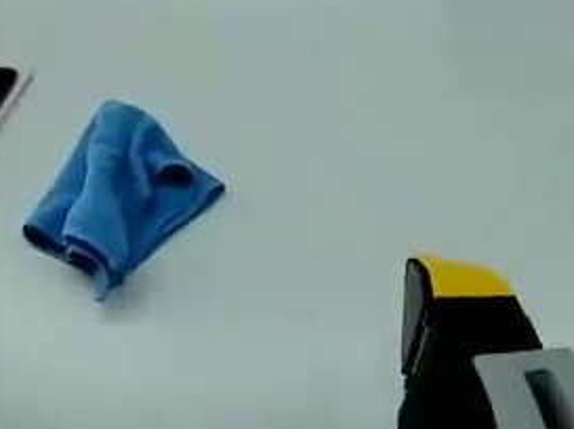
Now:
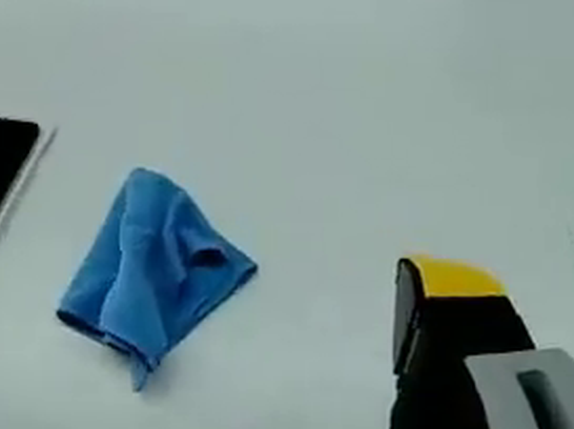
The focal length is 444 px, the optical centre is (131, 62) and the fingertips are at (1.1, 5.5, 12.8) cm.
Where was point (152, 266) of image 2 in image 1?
[118, 182]
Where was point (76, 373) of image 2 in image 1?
[41, 293]
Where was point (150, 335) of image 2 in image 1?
[114, 246]
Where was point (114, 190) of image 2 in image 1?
[86, 121]
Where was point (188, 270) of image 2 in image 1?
[153, 187]
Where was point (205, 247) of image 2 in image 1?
[169, 163]
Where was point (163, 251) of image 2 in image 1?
[130, 169]
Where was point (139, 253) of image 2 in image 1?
[105, 171]
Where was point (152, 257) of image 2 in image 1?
[118, 175]
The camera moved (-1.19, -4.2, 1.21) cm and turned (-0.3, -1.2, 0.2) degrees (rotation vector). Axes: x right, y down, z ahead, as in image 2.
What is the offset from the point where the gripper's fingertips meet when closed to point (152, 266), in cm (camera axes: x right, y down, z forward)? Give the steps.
Same point in image 1: (118, 182)
Lens distortion: too large to triangulate
Estimated depth ≈ 20.3 cm
Right of the camera ≈ 1.0 cm
Down from the camera ≈ 10.1 cm
Offset = (right, down, depth) - fingertips = (1.0, 10.1, 20.3) - (1.1, 5.5, 12.8) = (-0.1, 4.6, 7.5) cm
Between the fingers? no
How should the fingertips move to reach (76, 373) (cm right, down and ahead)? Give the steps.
Same point in image 1: (41, 293)
Lens distortion: too large to triangulate
Estimated depth ≈ 17.6 cm
Right of the camera ≈ -2.7 cm
Down from the camera ≈ 15.1 cm
Offset = (right, down, depth) - fingertips = (-2.7, 15.1, 17.6) - (1.1, 5.5, 12.8) = (-3.8, 9.6, 4.8) cm
Between the fingers? no
